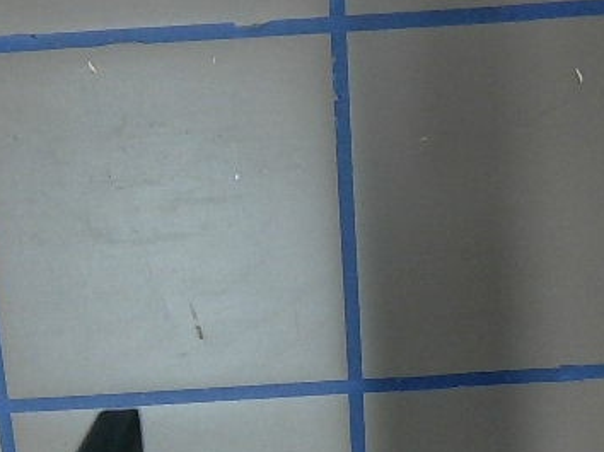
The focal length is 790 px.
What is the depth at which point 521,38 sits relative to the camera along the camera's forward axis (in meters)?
0.492

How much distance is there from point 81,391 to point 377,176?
0.243m

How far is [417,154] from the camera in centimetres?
50.2

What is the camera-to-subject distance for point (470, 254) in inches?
20.10

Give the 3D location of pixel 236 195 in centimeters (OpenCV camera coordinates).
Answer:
(-4.2, -2.0, 50.8)

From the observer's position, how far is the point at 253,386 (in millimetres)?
526

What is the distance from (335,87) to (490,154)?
10.7cm

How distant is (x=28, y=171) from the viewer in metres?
0.508

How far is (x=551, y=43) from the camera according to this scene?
19.39 inches

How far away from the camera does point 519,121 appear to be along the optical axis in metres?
0.499

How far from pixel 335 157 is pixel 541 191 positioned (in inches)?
5.27

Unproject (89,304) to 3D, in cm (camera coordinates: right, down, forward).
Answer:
(-13.9, 5.1, 52.0)

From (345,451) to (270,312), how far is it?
10.8 cm

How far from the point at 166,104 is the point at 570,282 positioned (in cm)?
28.4

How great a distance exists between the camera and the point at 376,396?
1.724ft

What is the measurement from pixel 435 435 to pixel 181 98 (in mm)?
278

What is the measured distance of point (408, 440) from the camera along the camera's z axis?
0.529 metres

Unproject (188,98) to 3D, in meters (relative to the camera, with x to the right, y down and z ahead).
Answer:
(-0.071, -0.081, 0.500)
